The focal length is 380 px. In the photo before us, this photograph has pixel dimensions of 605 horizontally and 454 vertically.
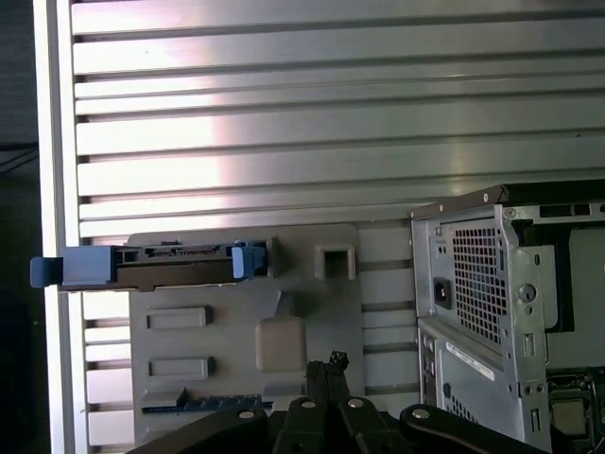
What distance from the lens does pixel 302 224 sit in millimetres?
360

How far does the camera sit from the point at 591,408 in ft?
1.106

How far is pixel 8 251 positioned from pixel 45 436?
590 millimetres

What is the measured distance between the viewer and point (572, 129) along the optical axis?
1.200 ft

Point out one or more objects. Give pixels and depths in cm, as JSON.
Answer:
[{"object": "fixture block", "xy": [228, 377], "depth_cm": 34.9}, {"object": "post", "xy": [281, 340], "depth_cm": 21.3}, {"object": "disk", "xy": [151, 265], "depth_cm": 20.5}]

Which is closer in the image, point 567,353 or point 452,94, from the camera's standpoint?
point 567,353

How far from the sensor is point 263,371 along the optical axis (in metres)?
0.214

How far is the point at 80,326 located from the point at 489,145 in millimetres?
434

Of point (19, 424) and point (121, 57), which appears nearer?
point (121, 57)

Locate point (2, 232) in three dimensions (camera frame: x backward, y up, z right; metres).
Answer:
(-1.173, -0.003, -0.954)

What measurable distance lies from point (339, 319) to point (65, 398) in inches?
10.79

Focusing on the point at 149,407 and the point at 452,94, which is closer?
the point at 149,407

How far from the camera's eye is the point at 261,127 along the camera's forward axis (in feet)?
1.191

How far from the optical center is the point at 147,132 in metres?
0.362

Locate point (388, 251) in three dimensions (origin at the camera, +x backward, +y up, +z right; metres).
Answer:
(-0.361, -0.019, 0.082)

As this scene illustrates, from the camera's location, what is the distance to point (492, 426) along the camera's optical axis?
0.714 ft

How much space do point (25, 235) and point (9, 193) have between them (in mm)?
147

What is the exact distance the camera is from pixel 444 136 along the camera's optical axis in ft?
1.196
